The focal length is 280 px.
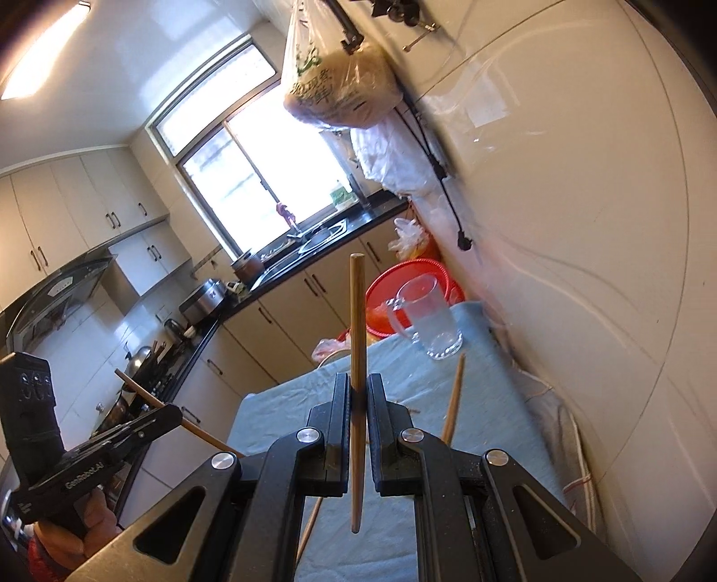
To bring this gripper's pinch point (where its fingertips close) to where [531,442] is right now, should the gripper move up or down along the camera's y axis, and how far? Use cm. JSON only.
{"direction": "down", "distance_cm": 14.8}

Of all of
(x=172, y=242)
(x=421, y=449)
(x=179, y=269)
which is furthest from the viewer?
(x=179, y=269)

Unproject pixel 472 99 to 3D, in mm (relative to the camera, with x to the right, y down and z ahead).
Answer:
(148, -262, 242)

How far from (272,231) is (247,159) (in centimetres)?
63.3

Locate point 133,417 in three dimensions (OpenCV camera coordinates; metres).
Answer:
(-1.177, 0.577, 1.037)

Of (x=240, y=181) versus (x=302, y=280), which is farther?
(x=240, y=181)

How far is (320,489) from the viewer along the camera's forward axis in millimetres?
64

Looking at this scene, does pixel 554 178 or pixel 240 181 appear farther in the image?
pixel 240 181

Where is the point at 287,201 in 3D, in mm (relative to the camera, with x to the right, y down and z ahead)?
(-502, -832, 1959)

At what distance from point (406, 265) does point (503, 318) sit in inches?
16.67

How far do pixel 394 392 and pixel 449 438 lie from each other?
0.261m

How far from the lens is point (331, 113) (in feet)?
1.393

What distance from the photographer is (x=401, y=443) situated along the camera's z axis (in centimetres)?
7.6

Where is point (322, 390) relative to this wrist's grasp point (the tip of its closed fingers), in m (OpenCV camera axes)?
(-0.075, 0.157, 0.513)

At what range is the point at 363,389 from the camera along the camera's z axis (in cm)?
11.1

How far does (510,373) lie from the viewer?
0.415 m

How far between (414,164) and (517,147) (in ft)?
1.242

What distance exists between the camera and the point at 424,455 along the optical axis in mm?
70

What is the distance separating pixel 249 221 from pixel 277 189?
365mm

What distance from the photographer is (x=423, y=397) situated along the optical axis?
18.60 inches

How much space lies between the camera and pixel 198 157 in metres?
1.767

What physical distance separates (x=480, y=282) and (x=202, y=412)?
4.713 feet

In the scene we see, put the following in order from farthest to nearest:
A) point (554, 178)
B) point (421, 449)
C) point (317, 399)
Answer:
point (317, 399) → point (554, 178) → point (421, 449)

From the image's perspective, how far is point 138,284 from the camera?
4.629 feet

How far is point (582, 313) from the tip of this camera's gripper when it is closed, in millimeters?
326

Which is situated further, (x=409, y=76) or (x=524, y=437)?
(x=409, y=76)

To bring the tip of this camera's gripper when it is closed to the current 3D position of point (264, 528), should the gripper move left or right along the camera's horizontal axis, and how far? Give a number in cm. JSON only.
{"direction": "left", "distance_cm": 2.1}
